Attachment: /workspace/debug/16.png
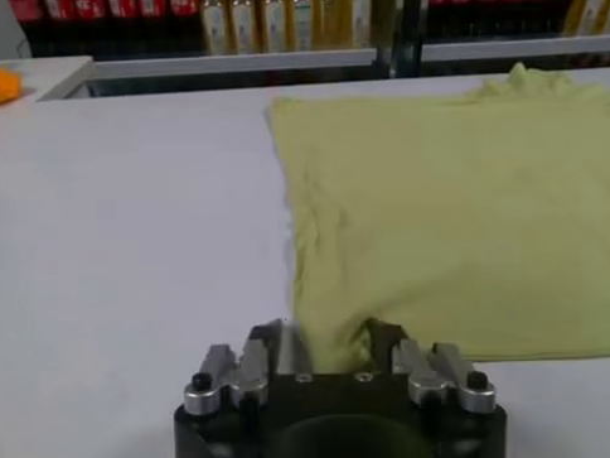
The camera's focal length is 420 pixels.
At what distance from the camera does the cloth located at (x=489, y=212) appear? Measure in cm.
32.6 cm
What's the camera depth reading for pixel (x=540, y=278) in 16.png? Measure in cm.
26.7 cm
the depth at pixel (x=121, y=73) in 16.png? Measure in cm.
101.7 cm
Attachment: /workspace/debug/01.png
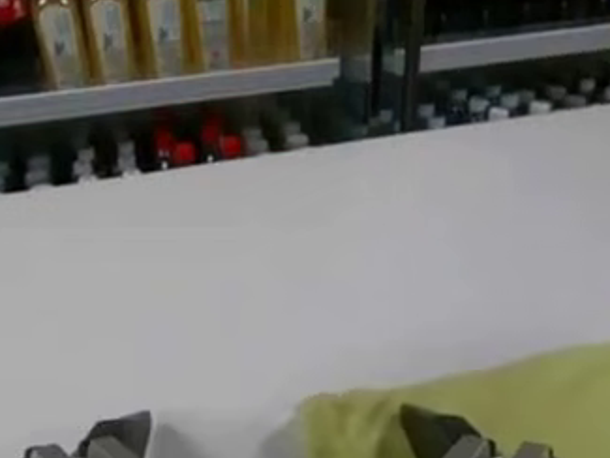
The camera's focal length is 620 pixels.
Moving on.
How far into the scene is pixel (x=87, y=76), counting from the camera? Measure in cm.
85.9 cm
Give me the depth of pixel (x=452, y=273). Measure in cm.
31.8 cm
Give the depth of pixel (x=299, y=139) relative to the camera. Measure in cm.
106.3 cm
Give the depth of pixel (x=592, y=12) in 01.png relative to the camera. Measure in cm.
110.4 cm
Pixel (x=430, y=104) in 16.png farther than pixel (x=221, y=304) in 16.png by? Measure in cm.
25.5 cm
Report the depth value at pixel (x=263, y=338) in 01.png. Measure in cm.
27.0 cm
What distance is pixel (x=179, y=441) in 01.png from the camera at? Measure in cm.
21.7 cm
